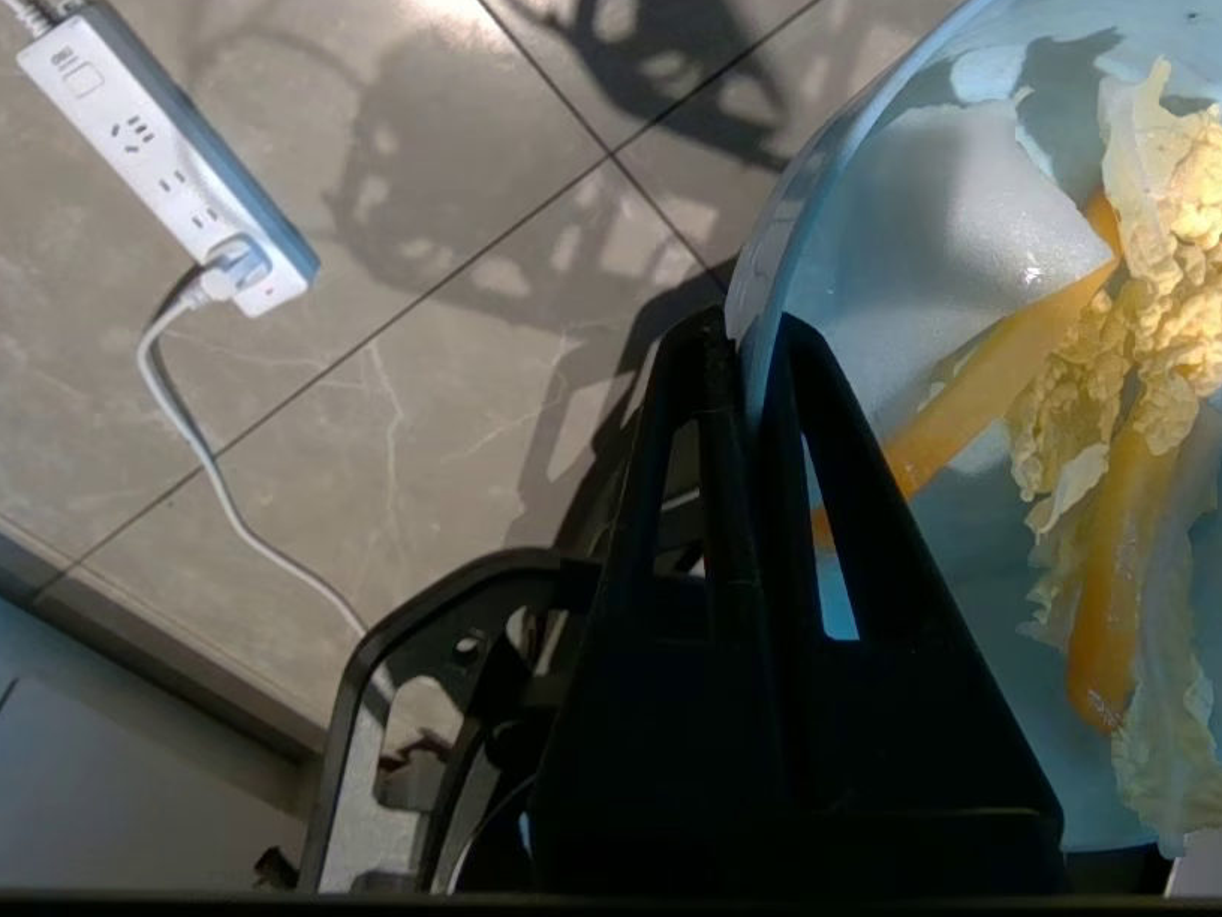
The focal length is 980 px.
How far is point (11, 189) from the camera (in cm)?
66.7
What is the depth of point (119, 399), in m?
0.770
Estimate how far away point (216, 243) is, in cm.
66.2
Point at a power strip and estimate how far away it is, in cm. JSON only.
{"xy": [93, 68], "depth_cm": 59.5}
